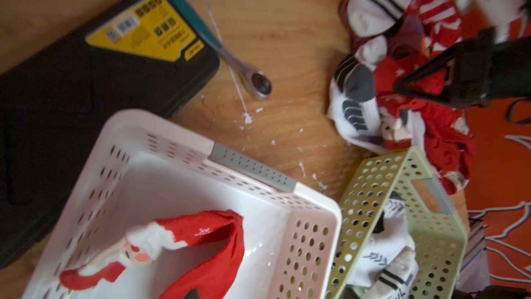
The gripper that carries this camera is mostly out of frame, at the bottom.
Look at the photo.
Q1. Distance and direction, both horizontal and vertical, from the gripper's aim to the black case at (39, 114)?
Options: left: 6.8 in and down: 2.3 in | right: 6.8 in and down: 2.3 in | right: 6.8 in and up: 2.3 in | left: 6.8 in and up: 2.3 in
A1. left: 6.8 in and up: 2.3 in

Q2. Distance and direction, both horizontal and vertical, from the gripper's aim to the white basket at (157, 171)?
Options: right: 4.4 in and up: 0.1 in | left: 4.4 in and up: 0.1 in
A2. left: 4.4 in and up: 0.1 in

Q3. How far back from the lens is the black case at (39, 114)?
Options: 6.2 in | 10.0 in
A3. 6.2 in

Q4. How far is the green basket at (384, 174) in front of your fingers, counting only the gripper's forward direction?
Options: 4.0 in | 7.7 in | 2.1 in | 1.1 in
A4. 7.7 in

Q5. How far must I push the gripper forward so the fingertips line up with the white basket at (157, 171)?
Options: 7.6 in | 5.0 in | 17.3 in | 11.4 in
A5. 5.0 in

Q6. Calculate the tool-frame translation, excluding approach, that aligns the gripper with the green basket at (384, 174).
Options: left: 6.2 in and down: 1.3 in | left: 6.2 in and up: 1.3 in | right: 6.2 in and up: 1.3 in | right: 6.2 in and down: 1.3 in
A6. right: 6.2 in and down: 1.3 in

